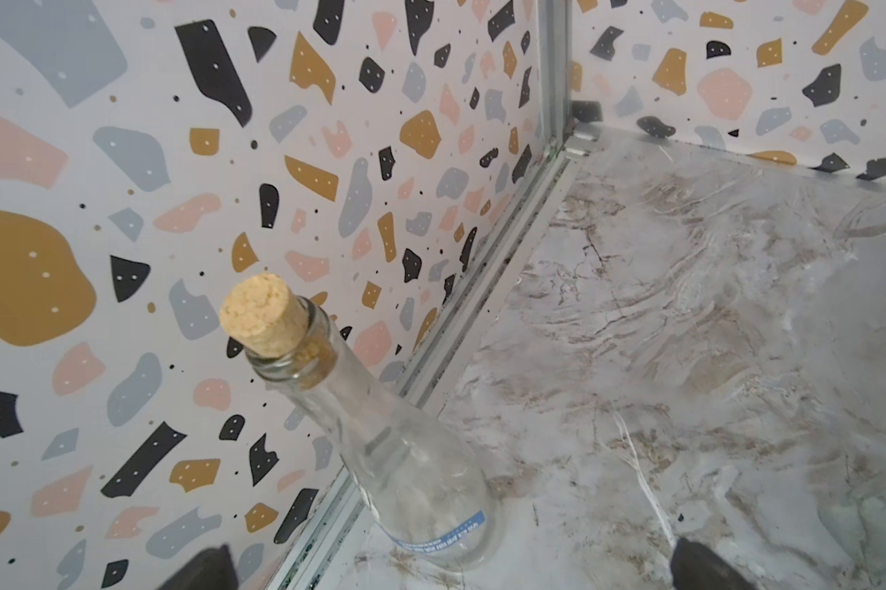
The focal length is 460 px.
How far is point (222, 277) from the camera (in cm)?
32.5
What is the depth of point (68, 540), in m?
0.29
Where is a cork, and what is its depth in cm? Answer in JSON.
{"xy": [265, 318], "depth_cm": 13.2}
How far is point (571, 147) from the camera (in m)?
0.63
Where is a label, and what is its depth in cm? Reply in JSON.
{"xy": [473, 523], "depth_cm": 28.0}
